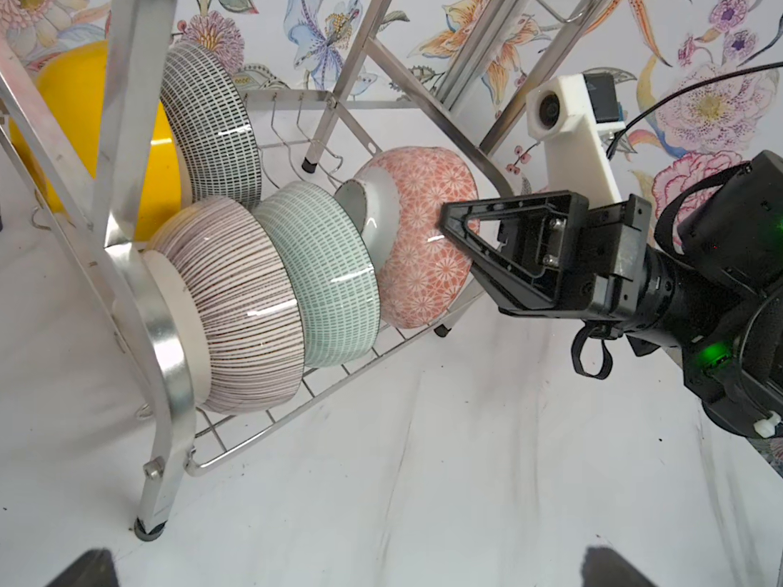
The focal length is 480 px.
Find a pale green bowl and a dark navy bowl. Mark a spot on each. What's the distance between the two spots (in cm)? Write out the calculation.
Pale green bowl: at (323, 268), depth ≈ 25.7 cm
Dark navy bowl: at (209, 126), depth ≈ 28.7 cm
Offset in the image plane ≈ 10.7 cm
Depth offset = 28.7 - 25.7 = 3.0 cm
Distance = sqrt(offset in the image plane^2 + depth offset^2) = sqrt(10.7^2 + 3.0^2) = 11.1 cm
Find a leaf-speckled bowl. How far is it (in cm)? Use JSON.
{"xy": [420, 237], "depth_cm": 27.7}
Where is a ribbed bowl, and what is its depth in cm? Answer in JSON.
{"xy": [243, 303], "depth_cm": 21.7}
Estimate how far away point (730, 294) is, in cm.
29.9
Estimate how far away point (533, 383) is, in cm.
50.2
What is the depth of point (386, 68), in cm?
43.6
